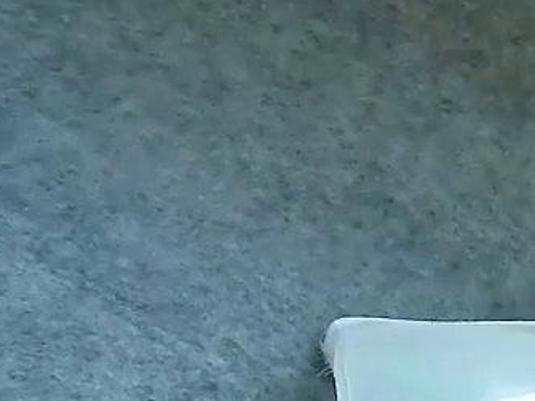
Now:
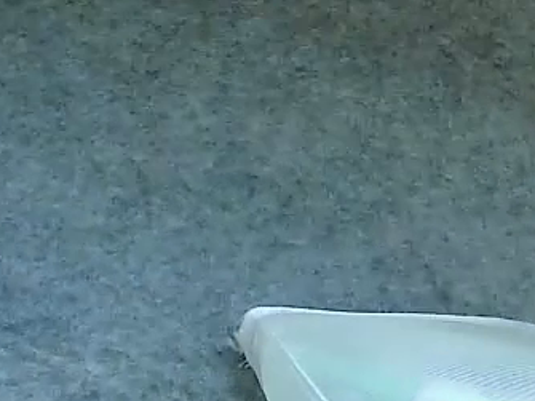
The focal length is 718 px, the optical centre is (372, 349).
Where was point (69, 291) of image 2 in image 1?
[203, 282]
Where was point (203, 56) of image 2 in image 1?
[356, 74]
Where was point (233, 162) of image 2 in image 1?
[372, 182]
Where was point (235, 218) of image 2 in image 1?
[366, 237]
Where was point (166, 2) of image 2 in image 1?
[332, 16]
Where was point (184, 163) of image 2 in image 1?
[326, 176]
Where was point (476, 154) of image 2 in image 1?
out of view
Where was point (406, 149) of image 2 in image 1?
out of view
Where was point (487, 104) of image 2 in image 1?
out of view
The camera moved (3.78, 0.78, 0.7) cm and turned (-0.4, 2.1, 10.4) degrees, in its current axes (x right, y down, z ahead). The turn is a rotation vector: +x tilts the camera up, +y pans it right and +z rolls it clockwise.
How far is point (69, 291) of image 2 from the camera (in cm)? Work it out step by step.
Same point in image 1: (203, 282)
Lens distortion: small
Without the rotation = (203, 282) rotated by (0.4, -2.1, -10.4) degrees = (165, 311)
Disparity in x = 165 − 69 = 96 px
Pixels from centre = 165 − 372 = -207 px
Depth = (focal length × move right − pixels from centre × move ahead) / disparity = (718 × 3.78 − (-207) × 0.7) / 96 = (2714.04 − (-144.9)) / 96 = 2858.94 / 96 = 29.8 cm
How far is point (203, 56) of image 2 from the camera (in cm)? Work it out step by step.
Same point in image 1: (356, 74)
Lens distortion: small
Without the rotation = (356, 74) rotated by (0.4, -2.1, -10.4) degrees = (280, 77)
Disparity in x = 280 − 203 = 77 px
Pixels from centre = 280 − 372 = -92 px
Depth = (focal length × move right − pixels from centre × move ahead) / disparity = (718 × 3.78 − (-92) × 0.7) / 77 = (2714.04 − (-64.4)) / 77 = 2778.44 / 77 = 36.1 cm
